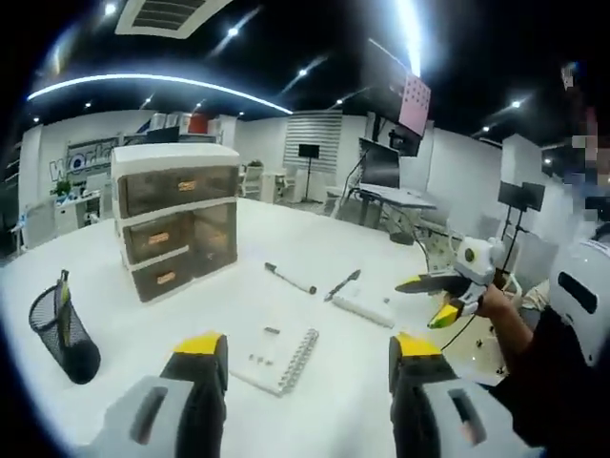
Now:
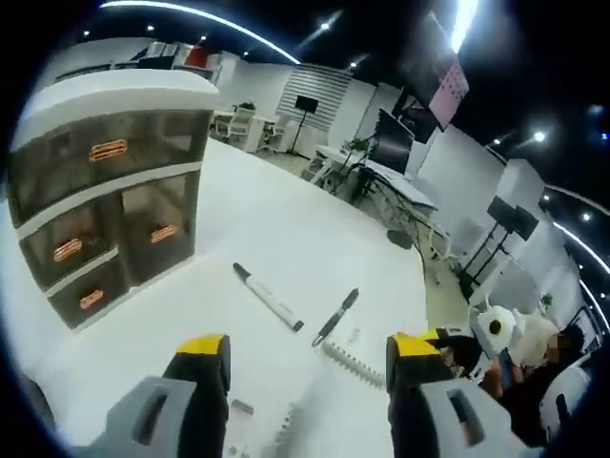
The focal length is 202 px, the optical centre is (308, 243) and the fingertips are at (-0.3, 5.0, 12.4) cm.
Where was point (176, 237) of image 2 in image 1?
[225, 246]
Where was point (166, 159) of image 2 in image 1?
[217, 195]
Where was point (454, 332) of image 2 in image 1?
[437, 275]
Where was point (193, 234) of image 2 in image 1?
[235, 245]
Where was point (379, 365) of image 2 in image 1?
[379, 310]
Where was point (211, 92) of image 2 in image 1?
[235, 155]
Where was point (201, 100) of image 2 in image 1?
[231, 160]
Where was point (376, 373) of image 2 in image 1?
[375, 313]
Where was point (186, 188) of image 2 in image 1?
[228, 213]
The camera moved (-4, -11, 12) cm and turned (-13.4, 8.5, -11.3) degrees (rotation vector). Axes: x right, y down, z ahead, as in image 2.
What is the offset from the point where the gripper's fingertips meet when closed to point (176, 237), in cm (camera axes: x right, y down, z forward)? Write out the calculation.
In image 1: (225, 246)
Lens distortion: large, but it has little effect on this depth
Without the rotation = (225, 246) rotated by (13.4, -8.5, 11.3) degrees = (190, 175)
Parallax in y = 175 - 237 = -62 px
Pixels from centre = 175 - 243 = -68 px
Depth = (focal length * move down - pixels from centre * move ahead) / parallax = (202 * (-11) - (-68) * 12) / (-62) = (-2222 - (-816)) / (-62) = -1406 / (-62) = 22.7 cm
Right of the camera ~ -17.6 cm
Down from the camera ~ -0.8 cm
Offset = (right, down, depth) - fingertips = (-17.6, -0.8, 22.7) - (-0.3, 5.0, 12.4) = (-17.3, -5.8, 10.3) cm
If I closed now, would that point be between the fingertips? no
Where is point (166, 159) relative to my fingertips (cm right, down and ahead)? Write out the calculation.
In image 1: (217, 195)
Lens distortion: too large to triangulate
Estimated depth ~ 14.8 cm
Right of the camera ~ -13.9 cm
Down from the camera ~ -8.1 cm
Offset = (right, down, depth) - fingertips = (-13.9, -8.1, 14.8) - (-0.3, 5.0, 12.4) = (-13.6, -13.1, 2.4) cm
If I closed now, would that point be between the fingertips? no
